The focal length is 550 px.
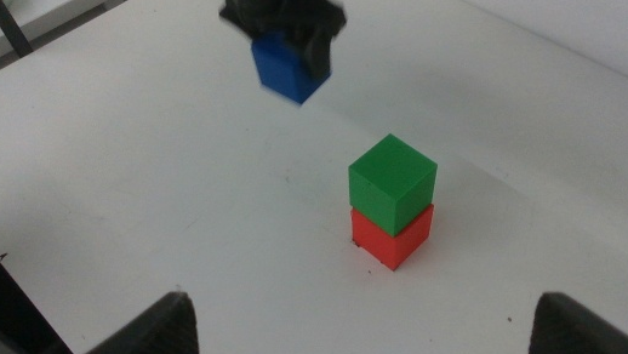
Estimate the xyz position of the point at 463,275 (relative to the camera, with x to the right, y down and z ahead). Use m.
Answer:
(0.131, 0.086, 0.474)

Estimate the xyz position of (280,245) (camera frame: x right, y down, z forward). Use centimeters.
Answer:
(-3.1, 6.3, 50.2)

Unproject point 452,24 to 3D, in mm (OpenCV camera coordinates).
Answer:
(179, -196, 712)

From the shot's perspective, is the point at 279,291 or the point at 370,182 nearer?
the point at 370,182

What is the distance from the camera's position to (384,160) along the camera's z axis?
0.426 metres

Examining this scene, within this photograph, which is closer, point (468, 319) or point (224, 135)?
point (468, 319)

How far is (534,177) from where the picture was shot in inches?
21.47

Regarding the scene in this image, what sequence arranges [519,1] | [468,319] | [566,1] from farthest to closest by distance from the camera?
[519,1]
[566,1]
[468,319]

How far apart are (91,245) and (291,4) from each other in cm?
29.0

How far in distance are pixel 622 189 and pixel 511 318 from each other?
0.633 ft

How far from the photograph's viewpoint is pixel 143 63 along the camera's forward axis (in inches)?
26.59

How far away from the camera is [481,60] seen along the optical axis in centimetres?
66.6

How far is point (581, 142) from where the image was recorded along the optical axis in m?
0.573

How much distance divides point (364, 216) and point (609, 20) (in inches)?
14.58

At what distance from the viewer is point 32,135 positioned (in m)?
0.612

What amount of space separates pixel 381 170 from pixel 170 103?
30.9 cm

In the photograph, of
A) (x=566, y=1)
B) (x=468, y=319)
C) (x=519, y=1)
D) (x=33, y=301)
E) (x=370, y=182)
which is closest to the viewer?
(x=370, y=182)

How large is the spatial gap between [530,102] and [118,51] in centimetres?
49.8

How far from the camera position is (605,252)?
487 mm

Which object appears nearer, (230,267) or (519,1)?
(230,267)

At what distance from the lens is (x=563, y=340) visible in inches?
4.00

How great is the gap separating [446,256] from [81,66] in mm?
489

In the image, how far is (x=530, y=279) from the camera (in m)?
0.471
